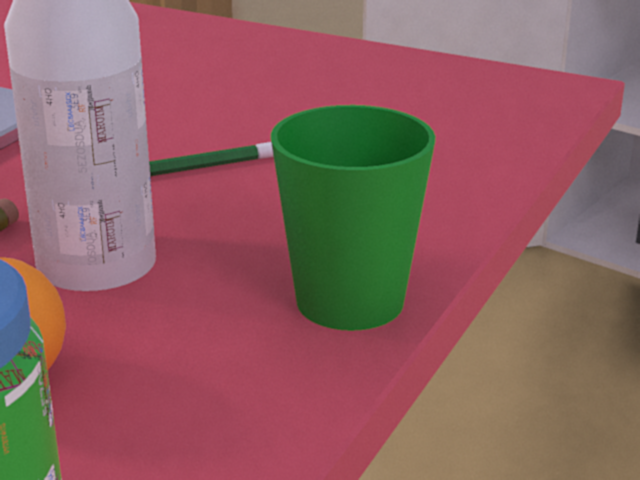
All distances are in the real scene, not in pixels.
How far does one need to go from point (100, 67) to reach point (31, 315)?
125 mm

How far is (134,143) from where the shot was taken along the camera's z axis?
571 mm

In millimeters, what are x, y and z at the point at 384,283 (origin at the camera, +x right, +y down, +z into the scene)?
(30, 21, 547)

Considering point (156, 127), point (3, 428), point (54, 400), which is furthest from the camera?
point (156, 127)

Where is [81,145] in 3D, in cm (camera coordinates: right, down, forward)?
(-11.4, -4.5, 55.3)

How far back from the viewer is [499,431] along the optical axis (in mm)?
1502

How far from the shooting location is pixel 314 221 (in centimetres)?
52.7

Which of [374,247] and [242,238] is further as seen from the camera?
[242,238]

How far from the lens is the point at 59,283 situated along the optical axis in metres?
0.593

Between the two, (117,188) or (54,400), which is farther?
(117,188)

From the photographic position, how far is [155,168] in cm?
70.7

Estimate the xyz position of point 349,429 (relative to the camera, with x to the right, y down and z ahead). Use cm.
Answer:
(1.2, 8.0, 49.1)

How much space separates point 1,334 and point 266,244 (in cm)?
32.8

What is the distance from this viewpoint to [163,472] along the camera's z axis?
18.35 inches

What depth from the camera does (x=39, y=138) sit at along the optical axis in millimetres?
555

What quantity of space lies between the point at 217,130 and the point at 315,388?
0.301m

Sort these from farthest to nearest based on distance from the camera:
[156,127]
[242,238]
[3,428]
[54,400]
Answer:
[156,127] > [242,238] > [54,400] > [3,428]

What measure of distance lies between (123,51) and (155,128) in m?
0.233

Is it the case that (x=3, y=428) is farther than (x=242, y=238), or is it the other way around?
(x=242, y=238)

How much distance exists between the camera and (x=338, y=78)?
863 mm

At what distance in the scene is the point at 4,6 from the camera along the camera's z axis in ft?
3.345

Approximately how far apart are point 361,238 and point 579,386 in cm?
113.3

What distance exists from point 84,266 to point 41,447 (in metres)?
0.254
